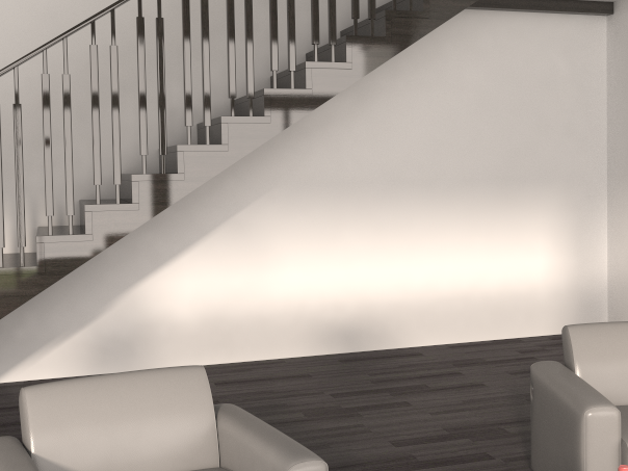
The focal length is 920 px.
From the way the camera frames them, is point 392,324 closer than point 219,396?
No

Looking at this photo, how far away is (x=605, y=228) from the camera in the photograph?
7.73m

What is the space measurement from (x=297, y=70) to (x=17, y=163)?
185 cm

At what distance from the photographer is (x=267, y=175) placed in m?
6.91

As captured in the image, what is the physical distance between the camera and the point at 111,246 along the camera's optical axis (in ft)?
21.8

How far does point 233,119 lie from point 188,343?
1877 millimetres

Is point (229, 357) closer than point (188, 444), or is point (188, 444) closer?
point (188, 444)

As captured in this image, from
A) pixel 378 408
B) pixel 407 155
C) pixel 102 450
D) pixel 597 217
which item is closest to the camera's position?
pixel 102 450

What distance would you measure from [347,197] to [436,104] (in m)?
1.04

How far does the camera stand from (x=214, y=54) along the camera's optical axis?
22.1 ft

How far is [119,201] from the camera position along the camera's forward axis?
5677 mm

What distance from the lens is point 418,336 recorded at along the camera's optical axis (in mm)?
7323

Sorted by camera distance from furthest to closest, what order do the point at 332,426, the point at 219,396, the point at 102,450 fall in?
the point at 219,396
the point at 332,426
the point at 102,450

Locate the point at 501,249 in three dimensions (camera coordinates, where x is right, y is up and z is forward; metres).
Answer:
(1.54, -0.11, 7.48)

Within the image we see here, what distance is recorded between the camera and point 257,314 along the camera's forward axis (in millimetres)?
6959

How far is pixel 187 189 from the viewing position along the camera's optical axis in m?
5.77

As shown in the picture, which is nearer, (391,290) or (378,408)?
(378,408)

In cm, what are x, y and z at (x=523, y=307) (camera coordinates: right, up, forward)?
(174, -60, 756)

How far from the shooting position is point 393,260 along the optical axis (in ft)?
23.7

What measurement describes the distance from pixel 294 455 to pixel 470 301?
4707 mm

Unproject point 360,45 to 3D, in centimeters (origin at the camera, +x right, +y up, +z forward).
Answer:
(30, 125, 601)

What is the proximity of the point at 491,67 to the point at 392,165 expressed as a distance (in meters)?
1.17

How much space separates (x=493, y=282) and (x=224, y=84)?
8.80 ft
